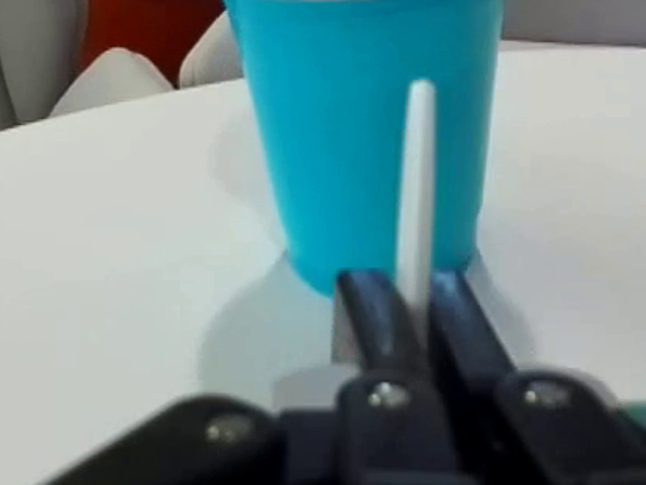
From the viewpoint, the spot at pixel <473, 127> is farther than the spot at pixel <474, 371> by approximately 0.205 metres.
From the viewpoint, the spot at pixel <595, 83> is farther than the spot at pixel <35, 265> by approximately 0.078 metres.
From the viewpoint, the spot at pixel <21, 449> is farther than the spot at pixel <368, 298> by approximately 0.170 metres.
